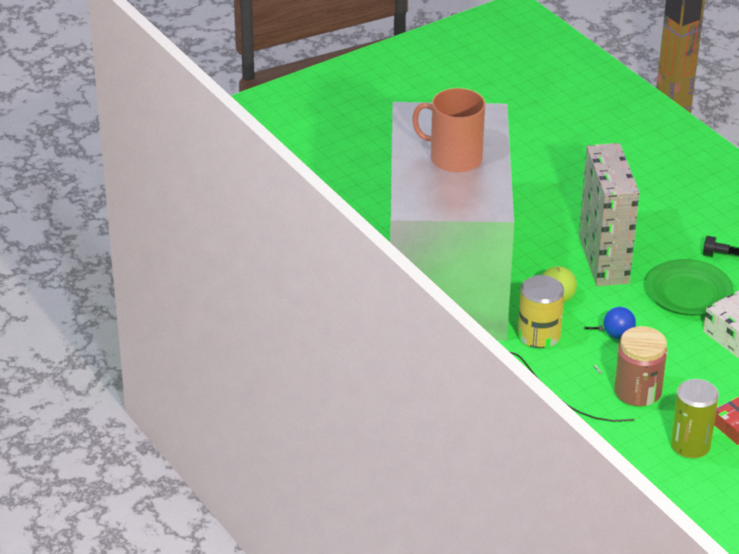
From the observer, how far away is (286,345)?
3718 millimetres

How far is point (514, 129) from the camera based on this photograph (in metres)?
4.158

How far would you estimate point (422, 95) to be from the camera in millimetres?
4247

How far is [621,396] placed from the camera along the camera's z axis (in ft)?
11.607

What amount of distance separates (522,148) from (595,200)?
41.0 cm

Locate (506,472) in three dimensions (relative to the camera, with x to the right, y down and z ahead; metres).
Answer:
(0.207, 0.294, 3.183)

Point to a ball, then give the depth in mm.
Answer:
(618,322), 3635 mm

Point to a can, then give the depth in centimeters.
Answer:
(540, 311), 359.5 centimeters

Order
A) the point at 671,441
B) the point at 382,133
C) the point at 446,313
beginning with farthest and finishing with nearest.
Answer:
1. the point at 382,133
2. the point at 671,441
3. the point at 446,313

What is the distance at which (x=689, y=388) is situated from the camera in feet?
11.136

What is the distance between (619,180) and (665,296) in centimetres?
23.2

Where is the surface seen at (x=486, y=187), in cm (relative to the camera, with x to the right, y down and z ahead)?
(19.7, -15.2, 357.9)

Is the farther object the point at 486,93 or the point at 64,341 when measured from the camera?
the point at 64,341

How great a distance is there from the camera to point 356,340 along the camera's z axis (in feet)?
11.373

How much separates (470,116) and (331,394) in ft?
1.743

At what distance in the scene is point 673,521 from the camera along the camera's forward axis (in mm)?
2828

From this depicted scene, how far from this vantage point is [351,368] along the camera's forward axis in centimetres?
352.2

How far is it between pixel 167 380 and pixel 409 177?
925mm

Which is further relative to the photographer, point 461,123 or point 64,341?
point 64,341
